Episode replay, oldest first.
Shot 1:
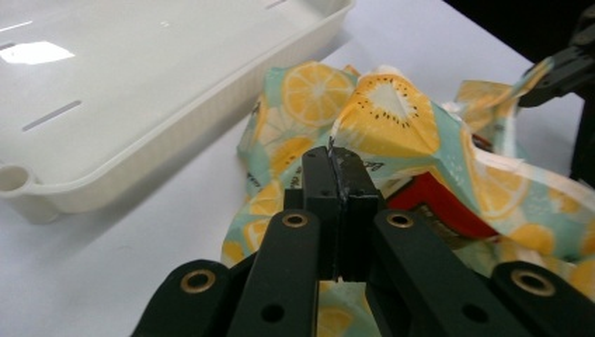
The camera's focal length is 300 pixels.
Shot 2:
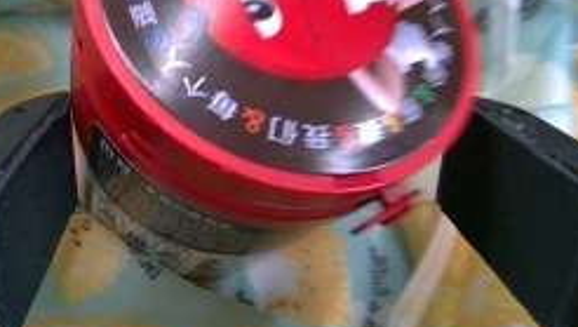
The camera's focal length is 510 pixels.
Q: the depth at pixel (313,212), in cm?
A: Approx. 7.4 centimeters
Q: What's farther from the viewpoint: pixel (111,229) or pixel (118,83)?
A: Pixel (111,229)
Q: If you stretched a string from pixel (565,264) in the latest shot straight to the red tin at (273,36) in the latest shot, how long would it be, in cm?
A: Approx. 5.1 centimeters
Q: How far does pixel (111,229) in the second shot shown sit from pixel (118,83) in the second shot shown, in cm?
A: Approx. 5.0 centimeters
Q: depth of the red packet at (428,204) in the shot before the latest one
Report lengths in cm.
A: Approx. 16.8 centimeters
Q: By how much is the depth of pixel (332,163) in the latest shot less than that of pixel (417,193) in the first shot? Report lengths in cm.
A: 10.4 centimeters
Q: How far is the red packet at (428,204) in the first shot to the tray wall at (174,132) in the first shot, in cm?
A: Approx. 15.2 centimeters
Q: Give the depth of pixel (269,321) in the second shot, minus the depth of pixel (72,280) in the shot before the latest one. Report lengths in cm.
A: -3.7 centimeters
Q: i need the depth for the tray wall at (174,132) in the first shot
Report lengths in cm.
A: Approx. 17.9 centimeters
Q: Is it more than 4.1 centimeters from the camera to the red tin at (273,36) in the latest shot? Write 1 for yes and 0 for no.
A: 1
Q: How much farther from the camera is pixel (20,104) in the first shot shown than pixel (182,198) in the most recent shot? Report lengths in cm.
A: 11.5 centimeters
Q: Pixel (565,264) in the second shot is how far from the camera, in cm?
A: Approx. 7.9 centimeters
